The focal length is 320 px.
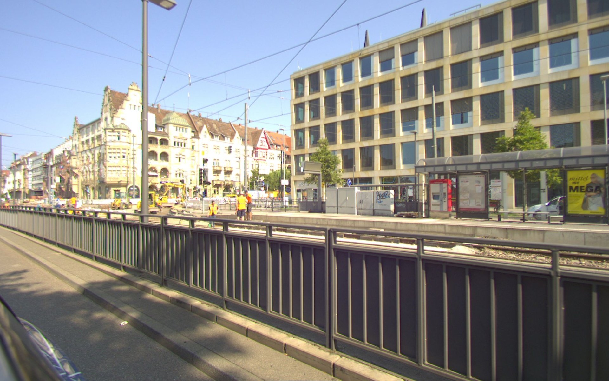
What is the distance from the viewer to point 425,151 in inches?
1367

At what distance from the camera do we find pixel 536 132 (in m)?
22.8

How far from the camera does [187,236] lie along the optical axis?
914 cm

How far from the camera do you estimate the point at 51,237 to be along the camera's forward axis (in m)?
8.38

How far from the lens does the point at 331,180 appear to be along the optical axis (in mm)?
34275

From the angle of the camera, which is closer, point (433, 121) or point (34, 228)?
point (34, 228)

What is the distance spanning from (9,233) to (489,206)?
19.8 metres

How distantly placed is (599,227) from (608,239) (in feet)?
4.84

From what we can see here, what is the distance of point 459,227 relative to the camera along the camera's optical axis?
1174 centimetres

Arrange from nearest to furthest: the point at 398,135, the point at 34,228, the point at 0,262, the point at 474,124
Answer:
the point at 0,262
the point at 34,228
the point at 474,124
the point at 398,135

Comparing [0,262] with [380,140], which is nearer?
[0,262]

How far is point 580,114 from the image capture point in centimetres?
2621

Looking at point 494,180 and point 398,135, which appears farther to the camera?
point 398,135

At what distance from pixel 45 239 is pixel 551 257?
13.6m

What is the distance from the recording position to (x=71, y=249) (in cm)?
754

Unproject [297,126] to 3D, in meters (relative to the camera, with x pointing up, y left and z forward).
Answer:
(8.94, 0.36, 46.64)

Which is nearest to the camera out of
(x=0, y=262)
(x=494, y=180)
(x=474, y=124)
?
(x=0, y=262)

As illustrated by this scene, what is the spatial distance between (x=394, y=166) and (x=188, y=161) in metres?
54.3

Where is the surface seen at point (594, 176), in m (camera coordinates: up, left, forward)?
(0.51, -11.60, 12.44)

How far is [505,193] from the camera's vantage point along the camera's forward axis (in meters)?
14.5

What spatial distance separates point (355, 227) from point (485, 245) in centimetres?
619

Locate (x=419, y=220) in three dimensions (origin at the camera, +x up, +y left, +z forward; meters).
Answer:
(-1.31, -5.20, 13.77)

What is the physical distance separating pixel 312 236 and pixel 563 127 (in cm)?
2726
